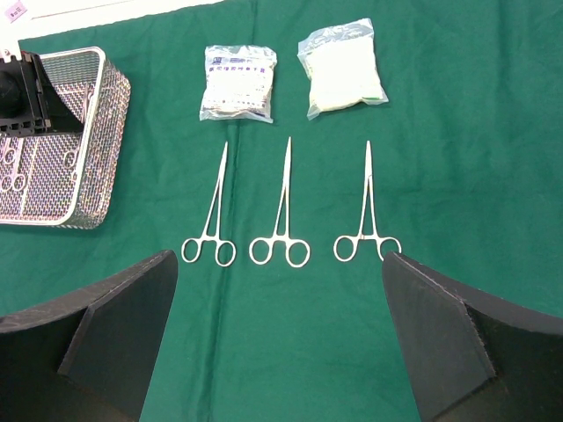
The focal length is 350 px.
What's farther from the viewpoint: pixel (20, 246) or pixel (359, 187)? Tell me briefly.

It's pixel (20, 246).

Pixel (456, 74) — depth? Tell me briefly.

Roughly 15.1 inches.

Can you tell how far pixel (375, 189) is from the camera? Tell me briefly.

15.1 inches.

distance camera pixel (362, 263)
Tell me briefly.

Maybe 14.6 inches.

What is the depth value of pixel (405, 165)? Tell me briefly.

Its depth is about 15.0 inches.

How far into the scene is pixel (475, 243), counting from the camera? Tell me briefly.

Around 13.6 inches.

